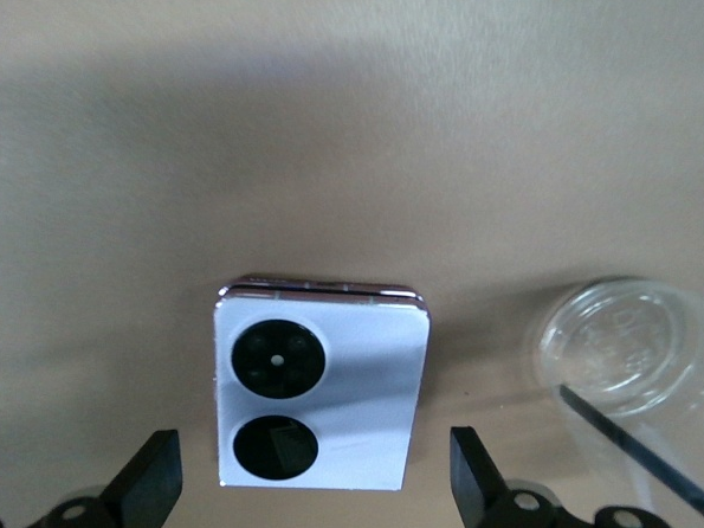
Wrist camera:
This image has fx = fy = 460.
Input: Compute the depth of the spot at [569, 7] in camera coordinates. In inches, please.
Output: 5.5 inches
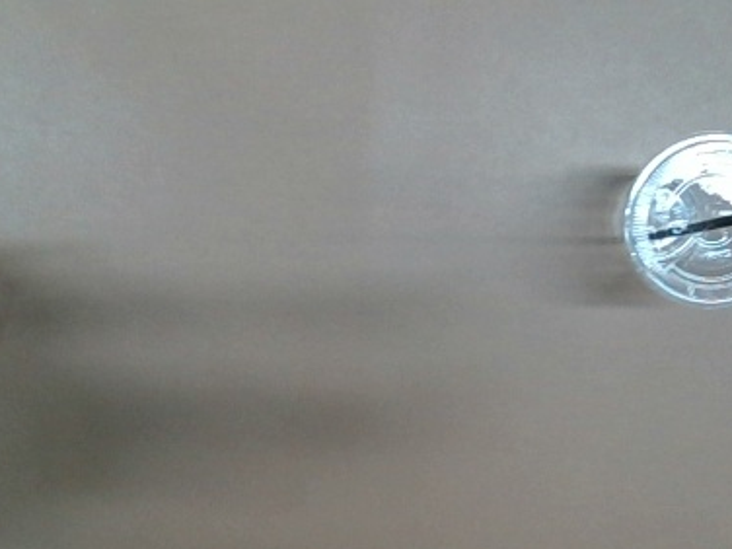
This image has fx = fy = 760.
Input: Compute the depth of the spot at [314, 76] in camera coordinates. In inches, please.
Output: 22.8 inches
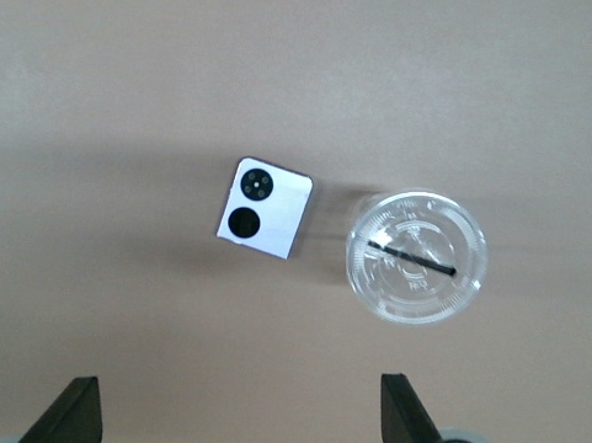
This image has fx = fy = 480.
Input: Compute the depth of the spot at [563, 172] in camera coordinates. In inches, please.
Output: 18.6 inches
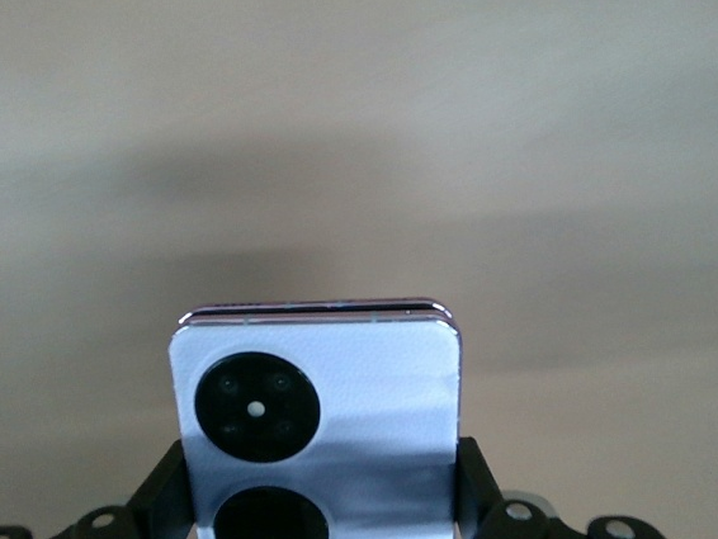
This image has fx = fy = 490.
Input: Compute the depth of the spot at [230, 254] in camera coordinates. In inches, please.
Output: 10.5 inches
